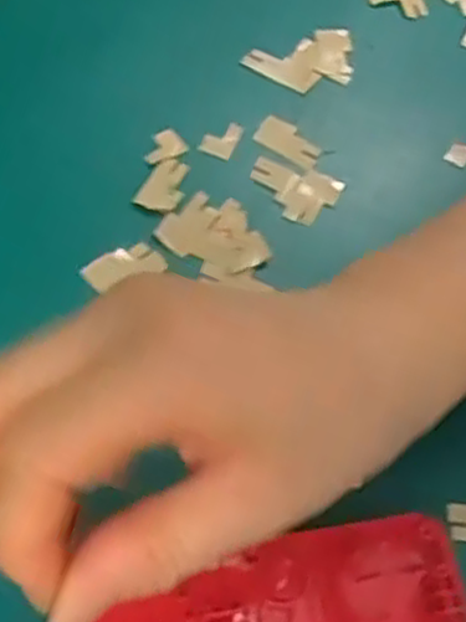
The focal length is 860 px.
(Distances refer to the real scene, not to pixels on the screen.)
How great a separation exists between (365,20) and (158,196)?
144 mm

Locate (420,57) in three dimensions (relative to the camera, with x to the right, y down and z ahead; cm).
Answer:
(8.3, -11.3, 39.2)

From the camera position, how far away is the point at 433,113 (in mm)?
379

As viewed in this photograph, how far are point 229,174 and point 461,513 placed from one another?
0.503 ft

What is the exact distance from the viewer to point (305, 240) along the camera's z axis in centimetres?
33.1

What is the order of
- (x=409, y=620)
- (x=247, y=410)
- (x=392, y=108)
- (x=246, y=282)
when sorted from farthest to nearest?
(x=392, y=108) → (x=246, y=282) → (x=409, y=620) → (x=247, y=410)

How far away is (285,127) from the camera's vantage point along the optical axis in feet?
1.174

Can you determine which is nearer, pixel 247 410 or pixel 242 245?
pixel 247 410

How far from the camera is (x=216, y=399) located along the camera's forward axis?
0.183 metres

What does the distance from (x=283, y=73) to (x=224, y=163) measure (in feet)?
0.190

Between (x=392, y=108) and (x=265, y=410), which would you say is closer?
(x=265, y=410)

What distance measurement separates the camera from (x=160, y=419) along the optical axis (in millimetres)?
180

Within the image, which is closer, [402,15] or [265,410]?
[265,410]

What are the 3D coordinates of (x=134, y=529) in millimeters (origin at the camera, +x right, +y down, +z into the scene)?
(-22, 49, 191)

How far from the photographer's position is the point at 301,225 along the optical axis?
335 millimetres

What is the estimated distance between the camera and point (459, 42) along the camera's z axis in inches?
15.84

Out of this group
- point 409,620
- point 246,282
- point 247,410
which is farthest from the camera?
point 246,282

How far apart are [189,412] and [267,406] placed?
17 mm

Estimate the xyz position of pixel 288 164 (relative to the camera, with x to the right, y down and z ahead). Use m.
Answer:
(0.022, -0.059, 0.351)

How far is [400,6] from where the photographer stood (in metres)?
0.407

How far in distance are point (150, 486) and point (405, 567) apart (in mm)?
110

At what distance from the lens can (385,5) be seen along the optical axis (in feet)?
1.327

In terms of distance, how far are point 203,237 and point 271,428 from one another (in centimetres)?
15.0
